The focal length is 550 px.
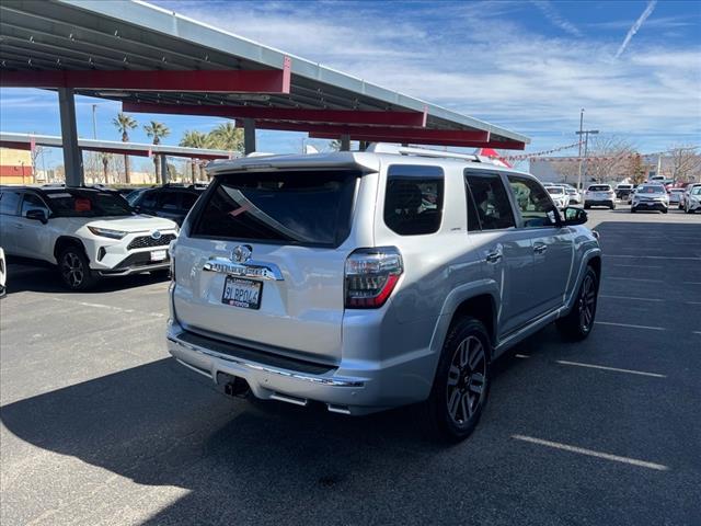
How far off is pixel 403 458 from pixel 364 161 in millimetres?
1883

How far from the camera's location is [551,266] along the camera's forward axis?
16.5ft

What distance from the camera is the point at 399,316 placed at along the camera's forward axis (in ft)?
9.89

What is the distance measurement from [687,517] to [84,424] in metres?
3.91

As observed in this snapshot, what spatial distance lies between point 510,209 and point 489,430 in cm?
175

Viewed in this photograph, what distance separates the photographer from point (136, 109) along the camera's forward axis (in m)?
20.9

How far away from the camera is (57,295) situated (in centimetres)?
891

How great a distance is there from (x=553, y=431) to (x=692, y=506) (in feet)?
3.28

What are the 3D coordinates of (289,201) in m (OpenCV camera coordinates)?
(-0.37, -0.37, 3.32)

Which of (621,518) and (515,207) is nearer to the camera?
(621,518)

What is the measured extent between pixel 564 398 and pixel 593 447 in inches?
33.0

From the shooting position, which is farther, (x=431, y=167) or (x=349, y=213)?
(x=431, y=167)

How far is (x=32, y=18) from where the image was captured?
1013 centimetres

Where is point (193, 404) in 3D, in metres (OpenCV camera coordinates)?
(-1.25, 1.13, 4.39)

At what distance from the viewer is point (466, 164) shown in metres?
4.04

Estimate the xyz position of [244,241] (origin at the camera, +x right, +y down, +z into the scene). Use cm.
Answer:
(-65, -13, 341)

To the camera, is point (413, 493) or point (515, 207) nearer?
point (413, 493)

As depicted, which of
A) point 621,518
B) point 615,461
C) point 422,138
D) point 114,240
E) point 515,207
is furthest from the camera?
point 422,138

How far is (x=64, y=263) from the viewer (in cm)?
936

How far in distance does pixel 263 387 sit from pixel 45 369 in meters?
3.18

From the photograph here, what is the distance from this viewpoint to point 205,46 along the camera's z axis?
1107 cm

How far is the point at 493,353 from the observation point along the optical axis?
160 inches

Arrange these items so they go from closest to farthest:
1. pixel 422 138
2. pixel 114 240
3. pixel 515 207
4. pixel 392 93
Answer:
pixel 515 207
pixel 114 240
pixel 392 93
pixel 422 138
